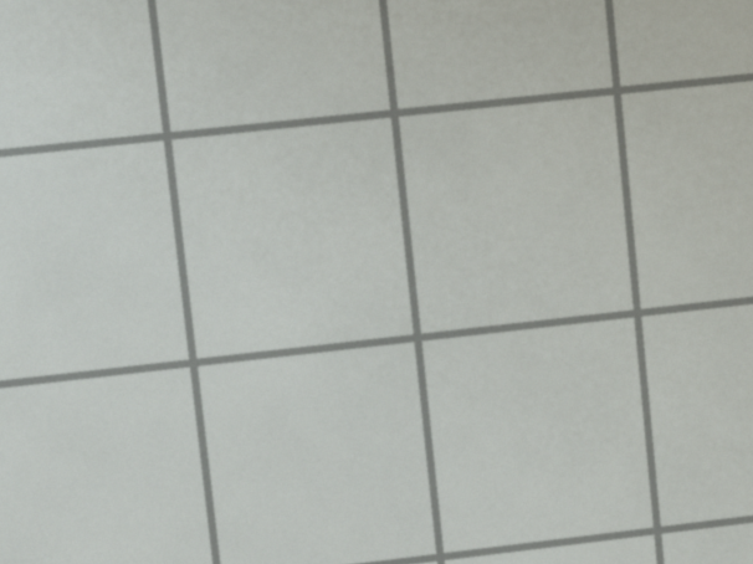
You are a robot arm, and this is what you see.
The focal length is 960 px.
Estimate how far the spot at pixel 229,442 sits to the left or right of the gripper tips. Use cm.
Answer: 2.0cm left
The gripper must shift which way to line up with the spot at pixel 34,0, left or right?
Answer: left
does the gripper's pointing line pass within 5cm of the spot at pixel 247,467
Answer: yes
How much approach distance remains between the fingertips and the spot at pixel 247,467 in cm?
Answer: roughly 5.2cm
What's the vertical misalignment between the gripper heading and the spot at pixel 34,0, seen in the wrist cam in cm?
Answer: 5.9cm up
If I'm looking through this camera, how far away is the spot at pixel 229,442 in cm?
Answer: roughly 15.5cm
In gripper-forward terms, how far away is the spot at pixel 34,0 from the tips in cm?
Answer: roughly 6.4cm
